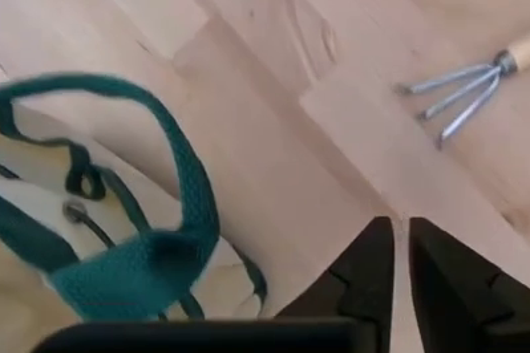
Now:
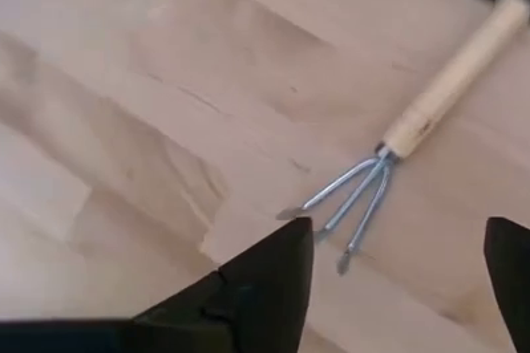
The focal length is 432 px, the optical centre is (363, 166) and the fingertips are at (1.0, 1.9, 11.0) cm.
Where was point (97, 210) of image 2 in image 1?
[210, 40]
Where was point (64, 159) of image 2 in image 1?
out of view
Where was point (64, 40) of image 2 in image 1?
out of view
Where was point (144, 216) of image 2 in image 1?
[253, 58]
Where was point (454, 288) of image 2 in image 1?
[520, 198]
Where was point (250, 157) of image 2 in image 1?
[372, 32]
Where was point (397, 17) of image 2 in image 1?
out of view
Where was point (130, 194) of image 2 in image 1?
[246, 34]
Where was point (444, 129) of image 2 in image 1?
out of view
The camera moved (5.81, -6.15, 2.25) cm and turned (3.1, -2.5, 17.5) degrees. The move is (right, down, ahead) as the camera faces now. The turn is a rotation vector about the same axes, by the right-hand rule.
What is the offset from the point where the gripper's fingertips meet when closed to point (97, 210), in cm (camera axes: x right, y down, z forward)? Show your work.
In image 1: (210, 40)
Lens distortion: small
Without the rotation = (210, 40) rotated by (-3.1, 2.5, -17.5) degrees = (206, 114)
Shift in x = 206 - 97 = 109 px
Pixels from centre = 206 - 363 = -157 px
Depth = (focal length * move right - pixels from centre * move ahead) / shift = (432 * 5.81 - (-157) * 2.25) / 109 = (2509.92 - (-353.25)) / 109 = 2863.17 / 109 = 26.3 cm
Right of the camera ~ -16.4 cm
Down from the camera ~ 2.7 cm
Offset = (right, down, depth) - fingertips = (-16.4, 2.7, 26.3) - (1.0, 1.9, 11.0) = (-17.4, 0.8, 15.3) cm
Between the fingers? no
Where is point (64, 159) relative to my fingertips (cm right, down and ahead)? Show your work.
In image 1: out of view, so can't triangulate
Estimated depth ~ 26.5 cm
Right of the camera ~ -18.6 cm
Down from the camera ~ -0.4 cm
Offset = (right, down, depth) - fingertips = (-18.6, -0.4, 26.5) - (1.0, 1.9, 11.0) = (-19.6, -2.3, 15.5) cm
Between the fingers? no
